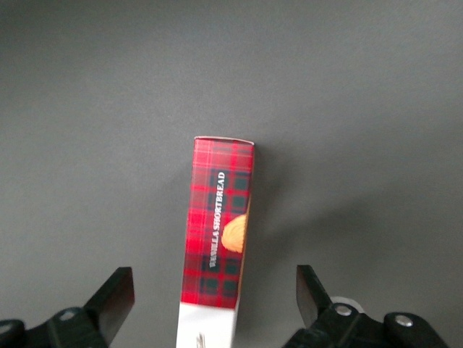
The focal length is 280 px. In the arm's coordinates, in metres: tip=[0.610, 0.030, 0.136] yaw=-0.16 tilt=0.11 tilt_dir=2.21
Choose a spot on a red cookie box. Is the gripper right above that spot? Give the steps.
Red cookie box: at (218, 235)
Spot straight below the gripper: (220, 248)
Gap right in the image ≈ 0.000 m
Gap up in the image ≈ 0.009 m
Image right, in the arm's axes = (cos(yaw), sin(yaw)) = (cos(-0.16), sin(-0.16)) = (0.987, -0.159)
Image up, in the arm's axes = (-sin(yaw), cos(yaw)) = (0.159, 0.987)
Move = gap right × image right + gap up × image up = 0.000 × (0.987, -0.159) + 0.009 × (0.159, 0.987) = (0.001, 0.009) m
New position = tip + move = (0.610, 0.030) + (0.001, 0.009) = (0.611, 0.039) m
Distance to move = √(0.001² + 0.009²) = 0.009 m
Lined up (within 0.02 m)? 0.009 < 0.02, so yes
